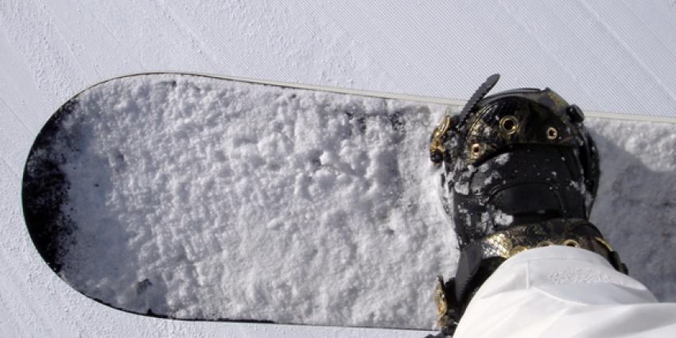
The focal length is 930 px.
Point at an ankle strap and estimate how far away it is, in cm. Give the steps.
Pixel: (510, 247)
Edges: (435, 292), (592, 225)
Size in pixels = √((592 − 435)² + (292 − 225)²) = 171 px
Actual size ≈ 17.4 cm
Distance from the camera = focal length × actual size ÷ size in pixels = 930 × 17.4 ÷ 171 = 94.6 cm
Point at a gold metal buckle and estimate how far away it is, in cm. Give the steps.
Pixel: (439, 138)
Edges: (433, 162), (447, 108)
Size in pixels = √((447 − 433)² + (162 − 108)²) = 56 px
Actual size ≈ 6.2 cm
Distance from the camera = focal length × actual size ÷ size in pixels = 930 × 6.2 ÷ 56 = 103.0 cm
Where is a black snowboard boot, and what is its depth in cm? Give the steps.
Pixel: (513, 184)
Edges: (451, 332), (546, 88)
Size in pixels = √((546 − 451)² + (332 − 88)²) = 262 px
Actual size ≈ 27.6 cm
Distance from the camera = focal length × actual size ÷ size in pixels = 930 × 27.6 ÷ 262 = 98.0 cm
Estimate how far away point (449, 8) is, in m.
1.25
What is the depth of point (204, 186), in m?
1.08
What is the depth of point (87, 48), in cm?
126.4
